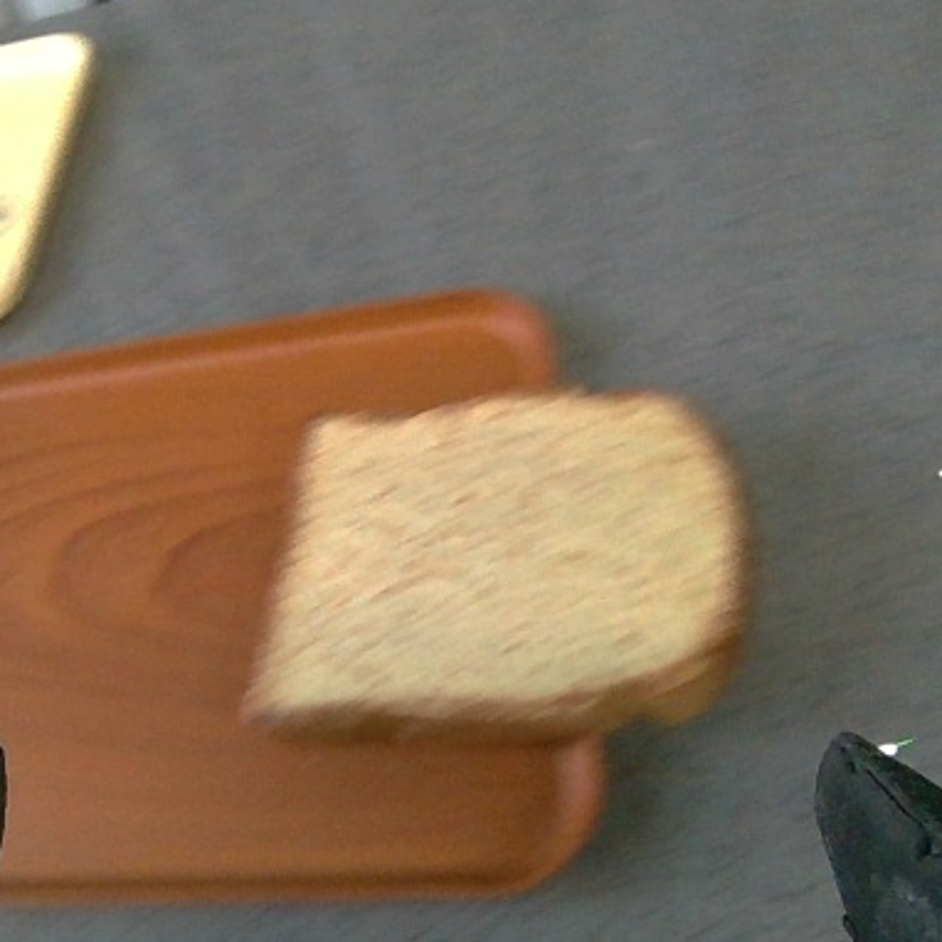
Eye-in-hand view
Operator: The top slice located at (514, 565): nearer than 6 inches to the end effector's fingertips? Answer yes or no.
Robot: No.
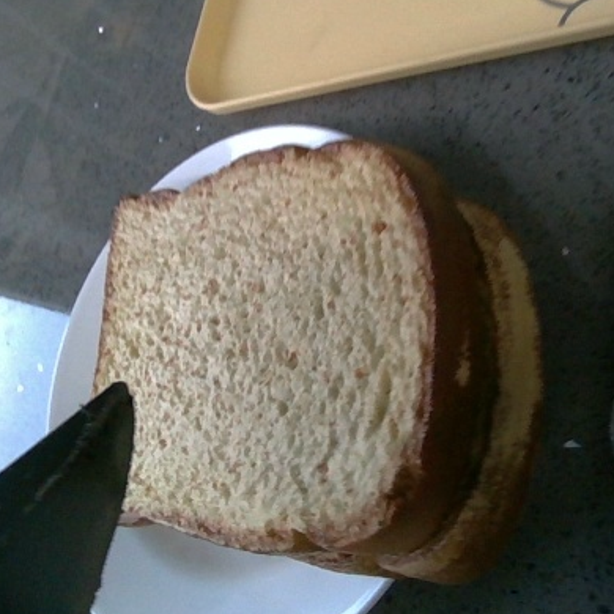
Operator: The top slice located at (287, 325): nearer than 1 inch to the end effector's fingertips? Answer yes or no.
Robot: No.
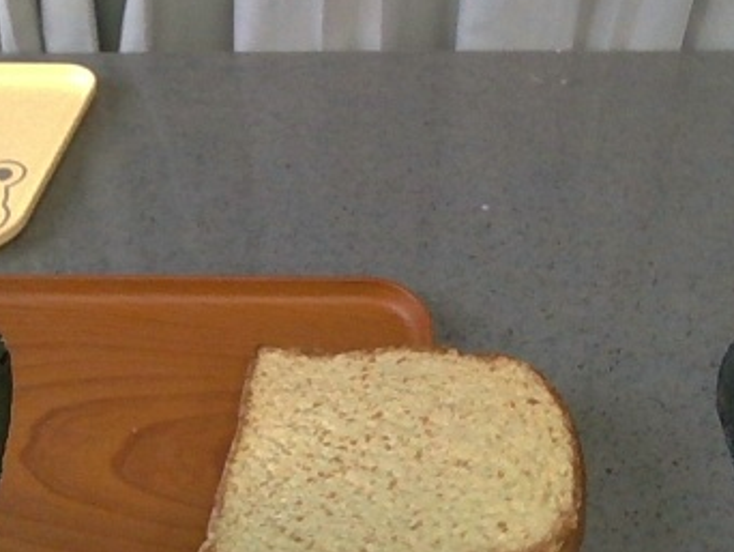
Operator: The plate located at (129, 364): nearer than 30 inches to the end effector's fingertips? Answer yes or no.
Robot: Yes.
